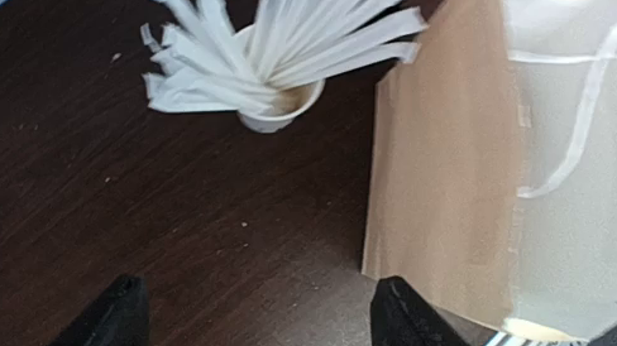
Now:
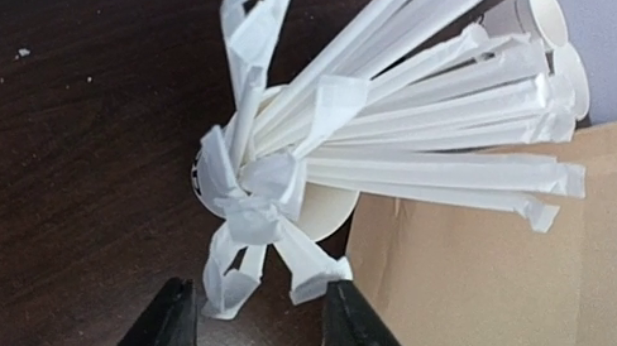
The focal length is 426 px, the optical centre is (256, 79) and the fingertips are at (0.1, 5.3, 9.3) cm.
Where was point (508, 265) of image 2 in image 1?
[437, 109]
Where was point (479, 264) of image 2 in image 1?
[426, 115]
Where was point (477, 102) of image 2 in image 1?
out of view
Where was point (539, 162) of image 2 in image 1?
[397, 16]
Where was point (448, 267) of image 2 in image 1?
[414, 126]
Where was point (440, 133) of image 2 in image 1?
[342, 21]
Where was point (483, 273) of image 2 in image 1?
[428, 121]
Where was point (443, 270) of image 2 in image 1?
[413, 130]
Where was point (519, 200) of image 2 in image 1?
[397, 47]
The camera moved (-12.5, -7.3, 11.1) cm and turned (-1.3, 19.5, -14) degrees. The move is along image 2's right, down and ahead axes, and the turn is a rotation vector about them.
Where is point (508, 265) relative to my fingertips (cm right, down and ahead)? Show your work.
In image 1: (437, 109)
Lens distortion: too large to triangulate
Estimated depth ≈ 19.8 cm
Right of the camera ≈ 14.4 cm
Down from the camera ≈ 10.6 cm
From the fingertips = (right, down, depth) - fingertips = (14.4, 10.6, 19.8) - (0.1, 5.3, 9.3) = (14.3, 5.3, 10.5) cm
Between the fingers? no
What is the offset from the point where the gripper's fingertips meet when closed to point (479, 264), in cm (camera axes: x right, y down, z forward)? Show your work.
In image 1: (426, 115)
Lens distortion: too large to triangulate
Estimated depth ≈ 21.8 cm
Right of the camera ≈ 13.6 cm
Down from the camera ≈ 11.2 cm
From the fingertips = (right, down, depth) - fingertips = (13.6, 11.2, 21.8) - (0.1, 5.3, 9.3) = (13.5, 5.9, 12.5) cm
Between the fingers? no
